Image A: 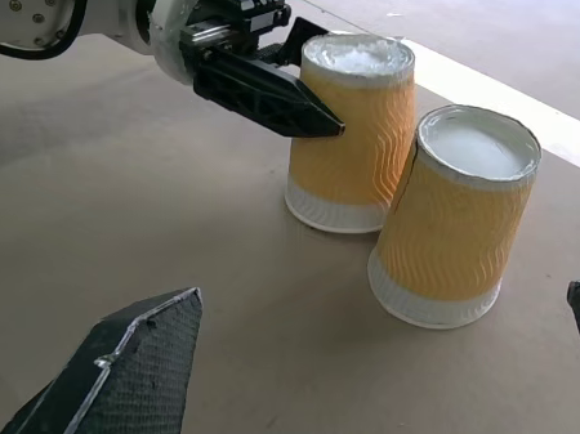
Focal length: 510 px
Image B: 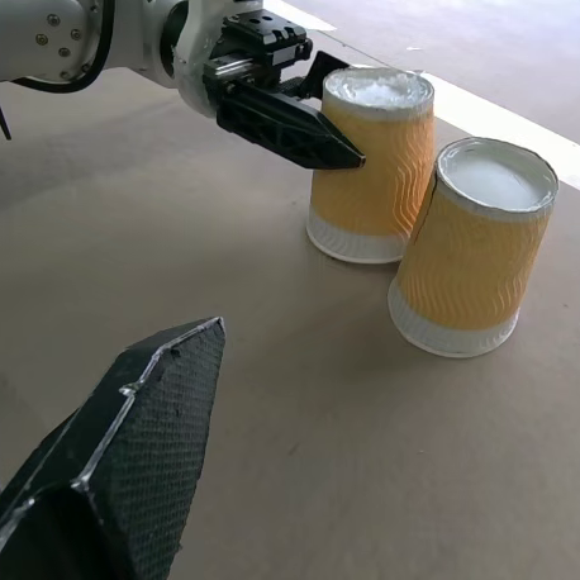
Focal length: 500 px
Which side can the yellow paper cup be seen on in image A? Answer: Right
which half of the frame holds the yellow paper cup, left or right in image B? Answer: Right
